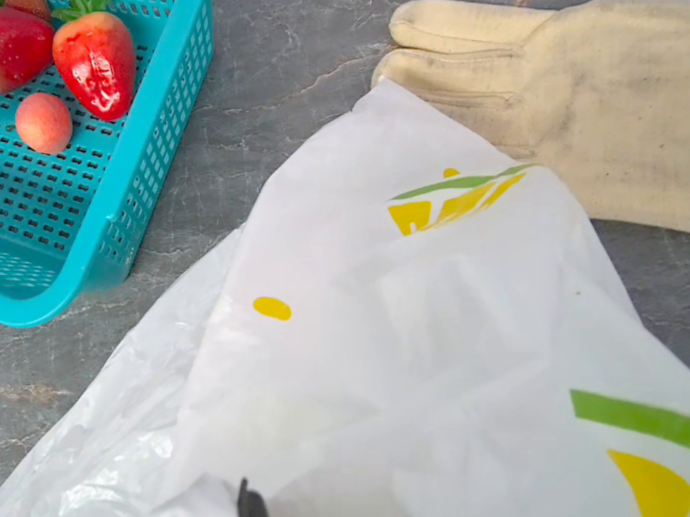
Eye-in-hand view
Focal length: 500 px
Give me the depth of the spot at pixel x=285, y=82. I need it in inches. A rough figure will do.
14
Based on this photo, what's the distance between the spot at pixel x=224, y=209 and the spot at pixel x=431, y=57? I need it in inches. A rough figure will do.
6
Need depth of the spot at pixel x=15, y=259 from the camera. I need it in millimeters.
313
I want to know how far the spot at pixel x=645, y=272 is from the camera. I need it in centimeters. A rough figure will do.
31
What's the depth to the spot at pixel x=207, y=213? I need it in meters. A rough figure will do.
0.34
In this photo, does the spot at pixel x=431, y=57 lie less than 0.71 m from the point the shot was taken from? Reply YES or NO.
YES.
